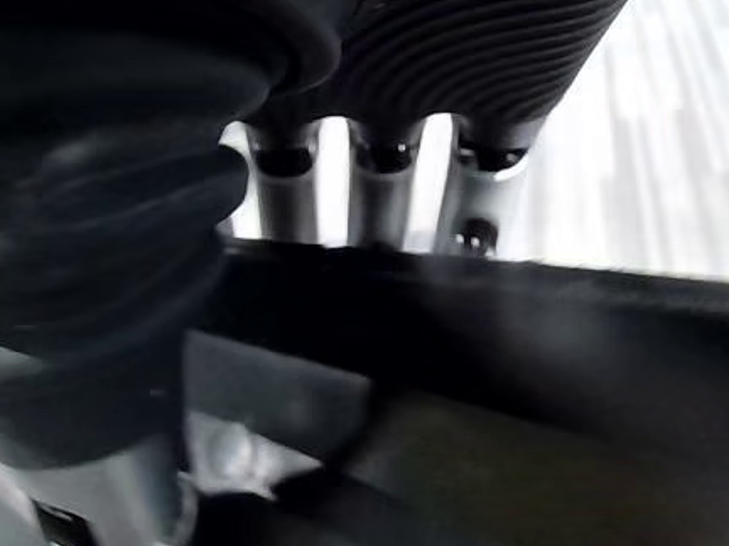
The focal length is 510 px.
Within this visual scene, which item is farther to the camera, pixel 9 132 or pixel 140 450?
pixel 140 450

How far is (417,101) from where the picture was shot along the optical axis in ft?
0.279

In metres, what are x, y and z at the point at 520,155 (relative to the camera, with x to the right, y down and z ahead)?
(0.032, -0.024, 0.115)

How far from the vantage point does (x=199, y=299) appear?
0.064 meters

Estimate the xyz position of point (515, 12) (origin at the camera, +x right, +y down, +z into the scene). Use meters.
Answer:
(0.018, -0.032, 0.068)

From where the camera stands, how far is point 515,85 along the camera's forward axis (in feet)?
0.268

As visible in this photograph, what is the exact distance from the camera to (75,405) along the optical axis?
5.8 cm

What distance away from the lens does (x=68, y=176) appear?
0.143 feet

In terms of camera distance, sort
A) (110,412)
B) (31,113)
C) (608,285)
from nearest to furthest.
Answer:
(31,113)
(110,412)
(608,285)

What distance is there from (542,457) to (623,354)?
2.2cm

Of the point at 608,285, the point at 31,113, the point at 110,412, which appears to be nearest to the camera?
the point at 31,113

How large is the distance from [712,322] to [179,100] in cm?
8.0

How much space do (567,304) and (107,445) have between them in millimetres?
73

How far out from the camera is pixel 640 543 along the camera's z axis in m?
0.082

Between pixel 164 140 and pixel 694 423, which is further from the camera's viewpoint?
pixel 694 423

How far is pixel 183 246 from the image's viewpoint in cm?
6.0

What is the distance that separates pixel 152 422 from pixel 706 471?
0.085m

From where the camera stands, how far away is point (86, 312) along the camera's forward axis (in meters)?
0.058

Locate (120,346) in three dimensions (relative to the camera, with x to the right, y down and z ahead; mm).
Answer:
(-30, 9, 59)

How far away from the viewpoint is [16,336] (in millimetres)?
57

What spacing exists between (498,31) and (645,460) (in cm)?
7.0
